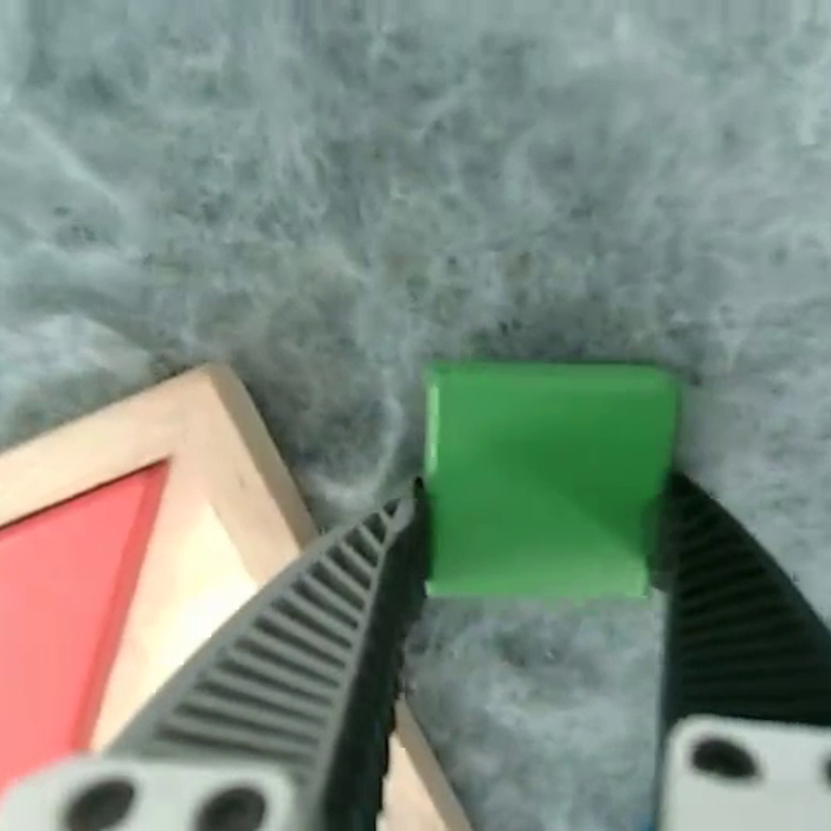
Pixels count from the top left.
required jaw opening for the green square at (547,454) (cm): 3.5
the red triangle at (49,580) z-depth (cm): 11.9
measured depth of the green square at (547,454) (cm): 11.3
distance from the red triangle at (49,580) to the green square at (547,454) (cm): 7.8
